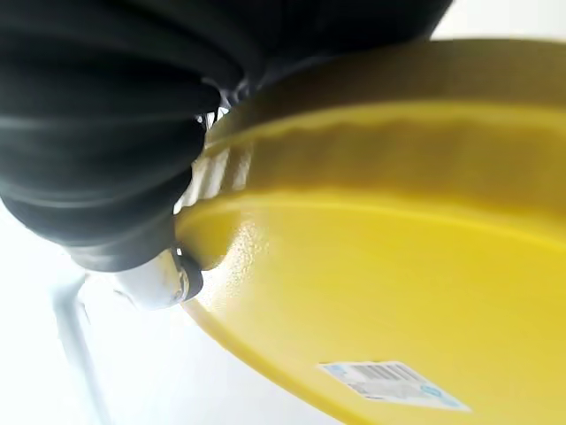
Along the viewing direction, how far away is the spot at (434, 256)? 2.4 inches.
For this photo, is the spot at (481, 219) or the spot at (239, 116) closer to the camera? The spot at (481, 219).
What's the distance from my viewpoint to the spot at (146, 274)? 3.3 inches.
